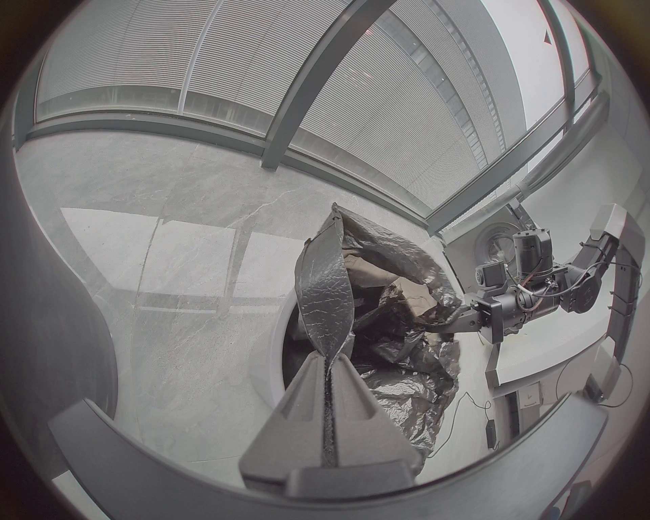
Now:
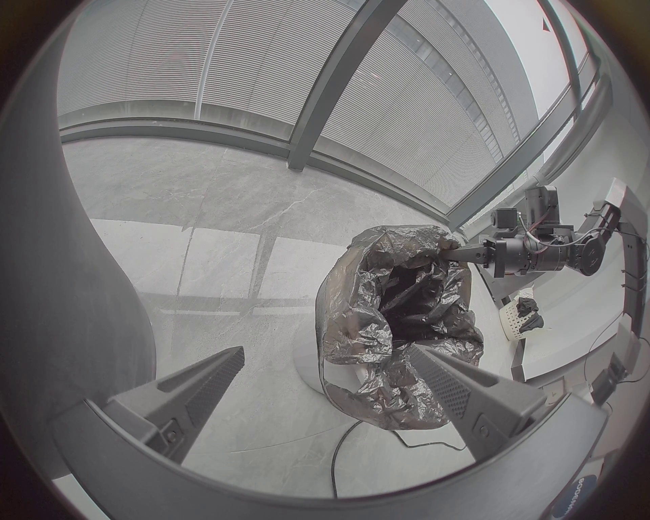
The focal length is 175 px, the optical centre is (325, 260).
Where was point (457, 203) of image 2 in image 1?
[438, 207]
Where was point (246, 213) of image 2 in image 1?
[209, 216]
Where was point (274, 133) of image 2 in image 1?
[253, 129]
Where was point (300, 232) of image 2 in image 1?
[265, 238]
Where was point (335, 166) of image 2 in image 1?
[312, 166]
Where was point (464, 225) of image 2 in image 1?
[444, 230]
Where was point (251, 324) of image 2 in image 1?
[207, 338]
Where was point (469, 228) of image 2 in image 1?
[448, 233]
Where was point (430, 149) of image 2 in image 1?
[413, 153]
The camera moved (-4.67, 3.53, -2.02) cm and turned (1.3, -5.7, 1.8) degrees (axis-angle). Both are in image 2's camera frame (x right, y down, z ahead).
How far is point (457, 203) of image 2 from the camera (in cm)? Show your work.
Match in image 1: (438, 207)
Lens distortion: too large to triangulate
Estimated depth ≈ 130.4 cm
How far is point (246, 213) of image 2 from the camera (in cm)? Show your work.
Match in image 1: (209, 216)
Lens distortion: too large to triangulate
Estimated depth ≈ 45.0 cm
